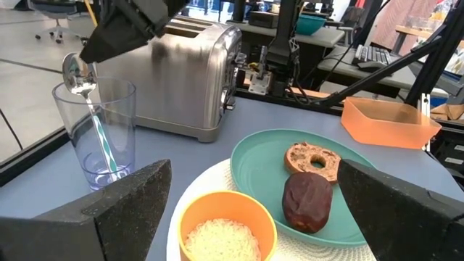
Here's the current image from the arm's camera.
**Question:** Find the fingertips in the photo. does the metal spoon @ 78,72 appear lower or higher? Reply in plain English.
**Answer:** The metal spoon @ 78,72 is higher in the photo.

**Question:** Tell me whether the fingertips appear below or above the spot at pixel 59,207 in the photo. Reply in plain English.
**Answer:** The fingertips appear above the spot at pixel 59,207 in the photo.

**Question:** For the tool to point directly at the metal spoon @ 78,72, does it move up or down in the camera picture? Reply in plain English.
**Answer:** From the wrist cam's viewpoint, getting the tool on the metal spoon @ 78,72 means going up.

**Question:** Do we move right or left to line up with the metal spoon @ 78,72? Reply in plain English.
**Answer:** Relative to the gripper, the metal spoon @ 78,72 is on the left.

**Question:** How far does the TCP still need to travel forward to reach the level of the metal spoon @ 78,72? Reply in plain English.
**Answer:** The remaining forward travel before the fingers are even with the metal spoon @ 78,72 is 18.3 cm.

